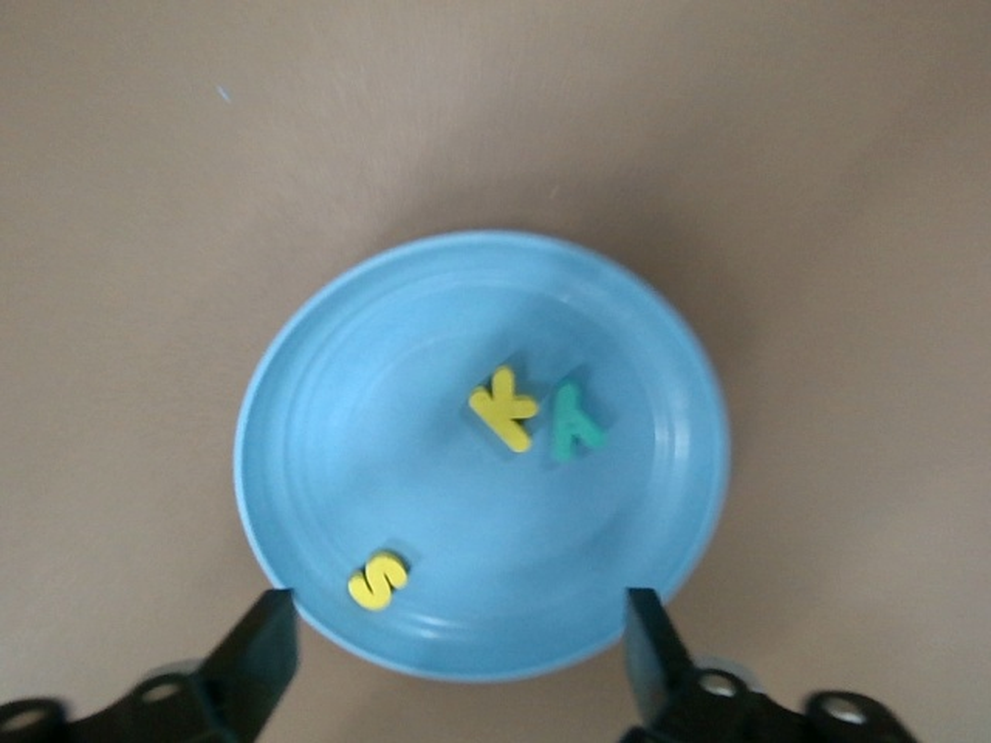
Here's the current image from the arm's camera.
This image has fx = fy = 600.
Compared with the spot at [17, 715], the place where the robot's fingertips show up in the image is higher.
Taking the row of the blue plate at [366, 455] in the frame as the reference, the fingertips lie below it.
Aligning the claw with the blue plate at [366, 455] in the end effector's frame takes 5 cm to the left and 2 cm up.
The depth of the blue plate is 25 cm.
